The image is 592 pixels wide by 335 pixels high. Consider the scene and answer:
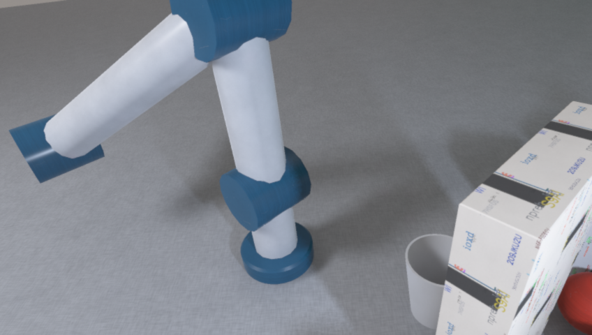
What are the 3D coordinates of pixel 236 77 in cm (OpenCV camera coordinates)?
(-7.0, -10.6, 43.3)

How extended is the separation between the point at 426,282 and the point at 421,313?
0.080 metres

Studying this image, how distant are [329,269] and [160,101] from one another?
99.0 cm

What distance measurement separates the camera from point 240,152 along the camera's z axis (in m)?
0.497

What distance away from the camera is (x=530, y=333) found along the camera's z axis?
0.378m

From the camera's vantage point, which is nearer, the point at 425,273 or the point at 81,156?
the point at 425,273

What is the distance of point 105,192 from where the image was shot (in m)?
0.881

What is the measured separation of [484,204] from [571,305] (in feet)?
1.149

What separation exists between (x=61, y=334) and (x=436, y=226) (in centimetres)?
64.6

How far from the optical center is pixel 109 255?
70.4 centimetres

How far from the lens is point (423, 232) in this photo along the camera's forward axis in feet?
2.186

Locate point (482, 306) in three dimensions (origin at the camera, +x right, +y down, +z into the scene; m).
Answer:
(0.138, 0.102, 0.273)

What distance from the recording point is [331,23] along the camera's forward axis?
203.6 centimetres

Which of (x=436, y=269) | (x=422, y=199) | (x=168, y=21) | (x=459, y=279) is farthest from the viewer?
(x=422, y=199)

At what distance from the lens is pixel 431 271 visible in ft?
1.779

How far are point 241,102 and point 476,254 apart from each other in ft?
1.007

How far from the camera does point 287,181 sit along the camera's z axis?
53.5cm

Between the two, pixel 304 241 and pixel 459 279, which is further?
pixel 304 241

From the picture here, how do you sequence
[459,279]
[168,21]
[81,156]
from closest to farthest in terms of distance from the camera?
[459,279], [168,21], [81,156]

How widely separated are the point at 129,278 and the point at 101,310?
0.068 meters

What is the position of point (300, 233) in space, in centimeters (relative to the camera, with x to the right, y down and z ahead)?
(0.8, 11.6, 64.7)

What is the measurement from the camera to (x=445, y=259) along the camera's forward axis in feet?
1.723
